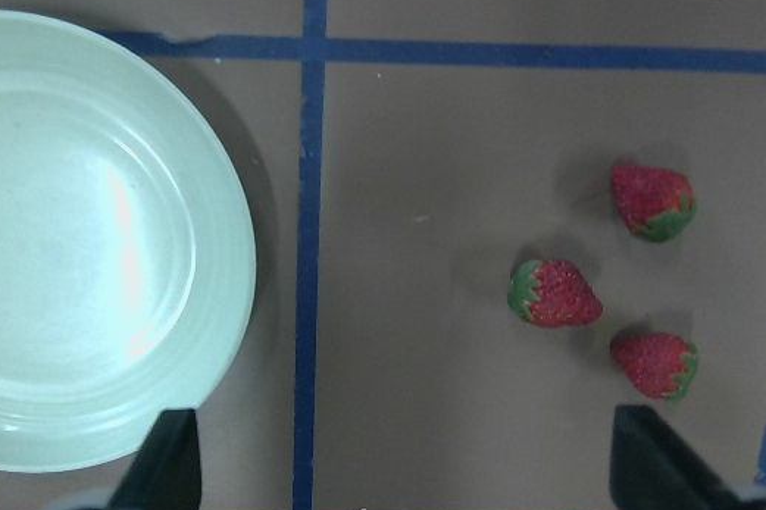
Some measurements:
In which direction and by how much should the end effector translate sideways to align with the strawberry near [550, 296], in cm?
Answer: 7 cm to the right
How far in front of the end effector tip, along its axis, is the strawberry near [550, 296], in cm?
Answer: 14 cm
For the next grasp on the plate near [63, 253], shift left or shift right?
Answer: left
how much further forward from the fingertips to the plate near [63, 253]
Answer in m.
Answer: 0.14 m
